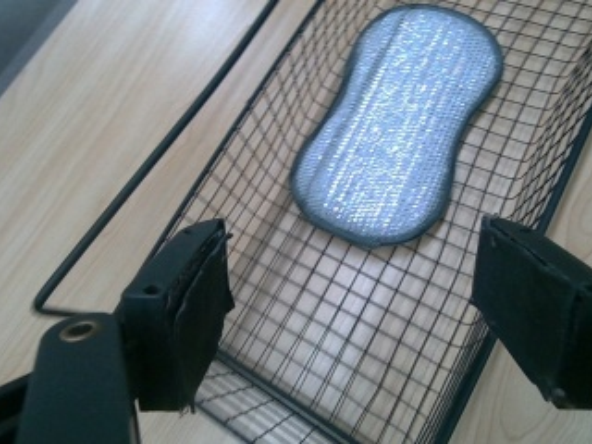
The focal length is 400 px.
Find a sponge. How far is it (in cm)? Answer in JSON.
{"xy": [402, 119], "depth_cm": 24.5}
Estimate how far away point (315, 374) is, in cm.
22.4
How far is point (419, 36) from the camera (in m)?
0.261
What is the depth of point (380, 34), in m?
0.269
